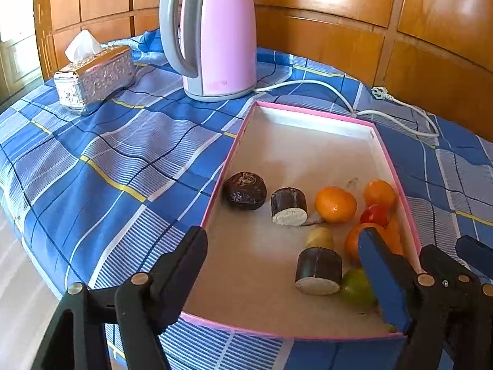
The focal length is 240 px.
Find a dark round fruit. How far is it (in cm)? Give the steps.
Location: (245, 190)
Opposite edges: (243, 210), (245, 172)
Span in the image = √((245 - 243)² + (210 - 172)²) = 38 px
Physical span ≈ 3.7 cm
Depth = focal length × physical span / span in the image = 240 × 3.7 / 38 = 23.4 cm
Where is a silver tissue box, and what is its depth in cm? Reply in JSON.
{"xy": [93, 77], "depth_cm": 35.0}
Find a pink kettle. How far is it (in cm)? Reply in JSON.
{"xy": [213, 29], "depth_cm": 32.8}
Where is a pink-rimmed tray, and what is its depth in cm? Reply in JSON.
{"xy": [316, 116], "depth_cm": 35.4}
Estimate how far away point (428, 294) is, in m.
0.06
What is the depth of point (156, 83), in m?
0.46
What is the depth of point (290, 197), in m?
0.21
